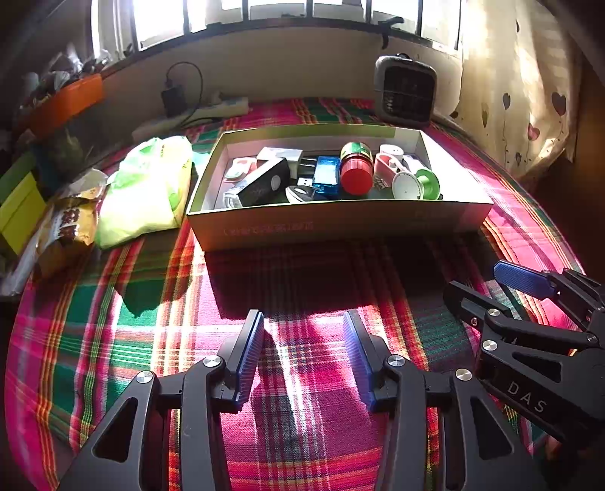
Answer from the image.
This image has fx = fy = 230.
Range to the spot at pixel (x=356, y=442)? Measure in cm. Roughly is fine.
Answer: 8
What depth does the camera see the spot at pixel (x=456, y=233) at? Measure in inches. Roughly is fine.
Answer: 7
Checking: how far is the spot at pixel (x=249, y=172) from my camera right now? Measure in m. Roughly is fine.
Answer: 0.20
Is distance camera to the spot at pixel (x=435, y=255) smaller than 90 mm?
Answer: no
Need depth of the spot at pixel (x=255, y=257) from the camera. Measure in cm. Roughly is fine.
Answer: 16
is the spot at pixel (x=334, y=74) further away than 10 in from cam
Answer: yes
